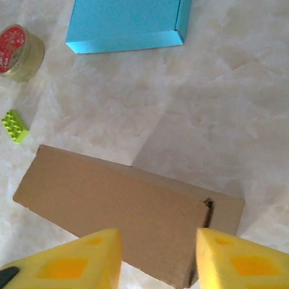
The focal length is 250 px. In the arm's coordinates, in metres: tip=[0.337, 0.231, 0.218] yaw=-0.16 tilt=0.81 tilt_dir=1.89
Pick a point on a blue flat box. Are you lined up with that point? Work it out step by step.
Blue flat box: pixel (129, 16)
Going straight down, the gripper lands at: (231, 221)
Error right in the picture ≈ -0.124 m
Error up in the picture ≈ 0.277 m
Picture right, in the arm's axes = (cos(yaw), sin(yaw)) = (cos(-0.16), sin(-0.16)) = (0.987, -0.159)
Picture up, in the arm's axes = (-sin(yaw), cos(yaw)) = (0.159, 0.987)
Move = error right * picture right + error up * picture up = -0.124 * (0.987, -0.159) + 0.277 * (0.159, 0.987) = (-0.078, 0.293) m
Target = tip + move = (0.337, 0.231) + (-0.078, 0.293) = (0.259, 0.524) m
Distance to move = sqrt((-0.078)^2 + 0.293^2) = 0.303 m
Lined up (within 0.02 m)? 0.303 >= 0.02, so no
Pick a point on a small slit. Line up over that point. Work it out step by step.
Small slit: pixel (209, 210)
Going straight down, the gripper lands at: (231, 221)
Error right in the picture ≈ 0.005 m (as if seen from straight overhead; perspective puts the point's pixel left of the landing spot)
Error up in the picture ≈ 0.011 m
Picture right, in the arm's axes = (cos(yaw), sin(yaw)) = (cos(-0.16), sin(-0.16)) = (0.987, -0.159)
Picture up, in the arm's axes = (-sin(yaw), cos(yaw)) = (0.159, 0.987)
Move = error right * picture right + error up * picture up = 0.005 * (0.987, -0.159) + 0.011 * (0.159, 0.987) = (0.007, 0.010) m
Target = tip + move = (0.337, 0.231) + (0.007, 0.010) = (0.344, 0.241) m
Distance to move = sqrt(0.007^2 + 0.010^2) = 0.012 m
Lined up before moving (within 0.02 m)? 0.012 < 0.02, so yes
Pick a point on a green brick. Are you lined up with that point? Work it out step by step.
Green brick: pixel (15, 125)
Going straight down, the gripper lands at: (231, 221)
Error right in the picture ≈ -0.368 m
Error up in the picture ≈ 0.156 m
Picture right, in the arm's axes = (cos(yaw), sin(yaw)) = (cos(-0.16), sin(-0.16)) = (0.987, -0.159)
Picture up, in the arm's axes = (-sin(yaw), cos(yaw)) = (0.159, 0.987)
Move = error right * picture right + error up * picture up = -0.368 * (0.987, -0.159) + 0.156 * (0.159, 0.987) = (-0.338, 0.212) m
Target = tip + move = (0.337, 0.231) + (-0.338, 0.212) = (-0.001, 0.443) m
Distance to move = sqrt((-0.338)^2 + 0.212^2) = 0.399 m
Lined up (within 0.02 m)? 0.399 >= 0.02, so no
